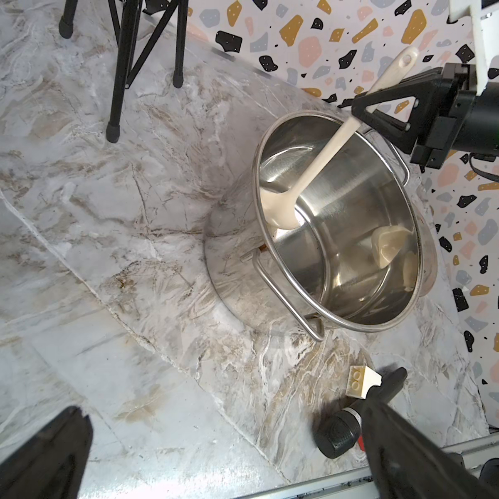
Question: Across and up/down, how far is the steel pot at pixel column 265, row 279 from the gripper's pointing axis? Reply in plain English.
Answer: To line the gripper up with the steel pot at pixel column 265, row 279 in its own frame, it should move 0.042 m to the right and 0.063 m down.

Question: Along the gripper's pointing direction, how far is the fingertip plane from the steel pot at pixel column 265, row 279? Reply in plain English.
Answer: That'd be 0.193 m.

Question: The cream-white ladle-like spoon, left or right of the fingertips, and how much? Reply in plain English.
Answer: For the cream-white ladle-like spoon: 0.074 m to the right.

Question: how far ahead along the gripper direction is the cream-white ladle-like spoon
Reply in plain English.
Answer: About 0.338 m, forward only.

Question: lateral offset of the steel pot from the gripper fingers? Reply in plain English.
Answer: That's 0.042 m to the right.

